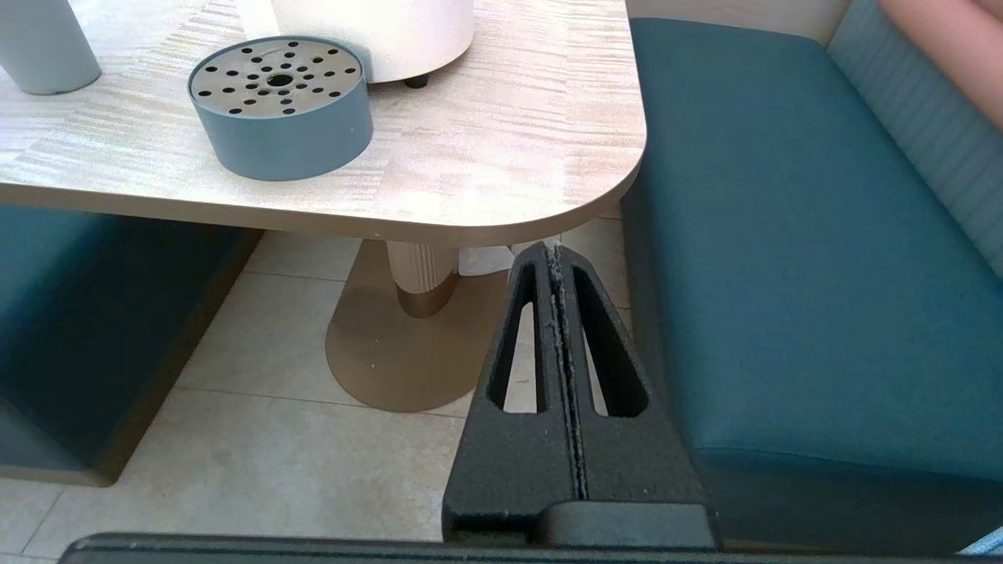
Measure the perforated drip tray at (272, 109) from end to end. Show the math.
Physical size ~ 10.9 cm
Edge pixels: (202, 121), (367, 95)
Size in the image = sqrt((367 - 202)**2 + (121 - 95)**2) = 167 px
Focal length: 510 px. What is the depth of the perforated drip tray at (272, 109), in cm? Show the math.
Distance = focal length * physical size / size in the image = 510 * 10.9 / 167 = 33.3 cm
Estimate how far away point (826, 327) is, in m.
0.644
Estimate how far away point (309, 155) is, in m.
0.350
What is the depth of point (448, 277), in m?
1.169
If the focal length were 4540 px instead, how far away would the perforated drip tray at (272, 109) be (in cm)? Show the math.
Distance = focal length * physical size / size in the image = 4540 * 10.9 / 167 = 296.3 cm
